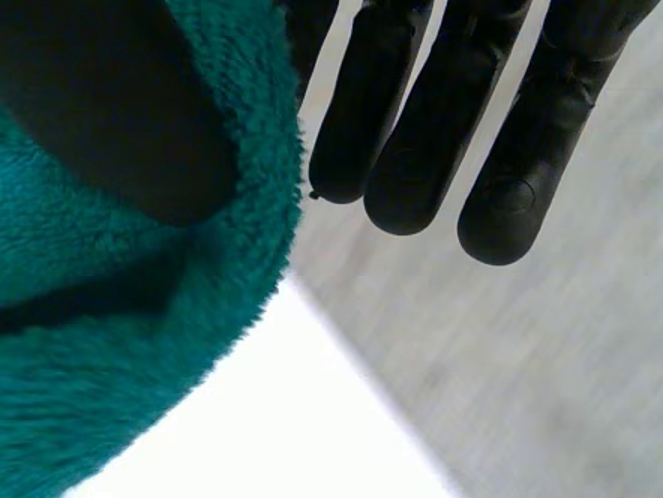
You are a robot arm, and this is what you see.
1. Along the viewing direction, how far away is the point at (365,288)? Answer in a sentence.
The estimated depth of the point at (365,288) from the camera is 759 millimeters.
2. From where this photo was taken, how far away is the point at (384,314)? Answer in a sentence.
From where the picture was taken, the point at (384,314) is about 745 millimeters away.
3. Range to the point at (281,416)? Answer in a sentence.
The point at (281,416) appears at a camera distance of 582 millimeters.
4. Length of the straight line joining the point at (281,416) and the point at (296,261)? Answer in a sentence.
The point at (281,416) and the point at (296,261) are 275 millimeters apart.
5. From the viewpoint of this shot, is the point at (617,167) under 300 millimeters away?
no
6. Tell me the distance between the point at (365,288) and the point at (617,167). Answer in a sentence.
The Euclidean distance from the point at (365,288) to the point at (617,167) measures 320 millimeters.
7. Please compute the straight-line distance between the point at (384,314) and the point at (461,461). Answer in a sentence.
As the crow flies, the point at (384,314) to the point at (461,461) is 193 millimeters.
